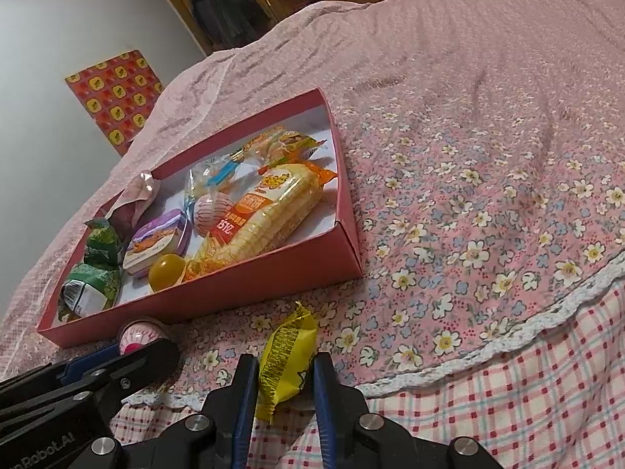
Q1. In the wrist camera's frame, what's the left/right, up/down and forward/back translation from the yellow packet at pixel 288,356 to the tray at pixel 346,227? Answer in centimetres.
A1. right: 2.3 cm, then up: 4.9 cm, then forward: 1.0 cm

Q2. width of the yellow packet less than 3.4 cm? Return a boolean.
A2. true

